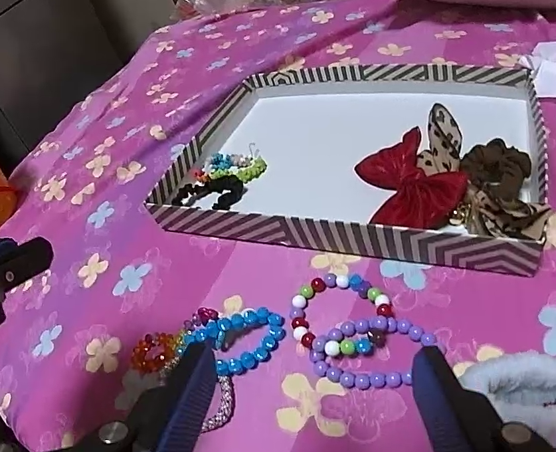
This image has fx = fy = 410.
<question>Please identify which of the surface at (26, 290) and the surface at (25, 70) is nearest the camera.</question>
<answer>The closer one is the surface at (26, 290).</answer>
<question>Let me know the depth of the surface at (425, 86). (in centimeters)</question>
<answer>39.7 cm.</answer>
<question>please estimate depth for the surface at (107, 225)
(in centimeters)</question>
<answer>It's roughly 43.4 cm from the lens.</answer>
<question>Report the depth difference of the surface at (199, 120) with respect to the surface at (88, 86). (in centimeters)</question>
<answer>Around -87.3 cm, I think.</answer>
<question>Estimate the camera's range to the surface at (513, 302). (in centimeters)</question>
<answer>Roughly 22.5 cm from the viewpoint.</answer>
